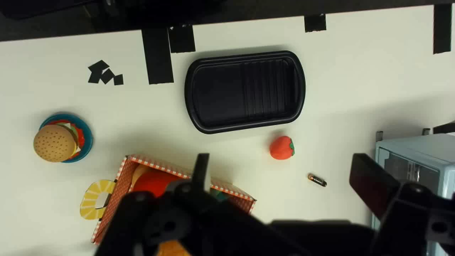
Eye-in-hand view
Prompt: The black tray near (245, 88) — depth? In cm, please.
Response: Estimated at 55.6cm.

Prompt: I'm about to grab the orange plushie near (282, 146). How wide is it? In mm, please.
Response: I'd put it at 53mm.

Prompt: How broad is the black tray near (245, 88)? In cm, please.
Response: Best guess: 15.1cm.

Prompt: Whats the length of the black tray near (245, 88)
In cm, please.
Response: I'd guess 25.3cm.

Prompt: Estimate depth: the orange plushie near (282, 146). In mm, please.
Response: I'd estimate 564mm.

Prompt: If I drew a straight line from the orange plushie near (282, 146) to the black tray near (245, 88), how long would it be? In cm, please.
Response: They're about 14.7cm apart.

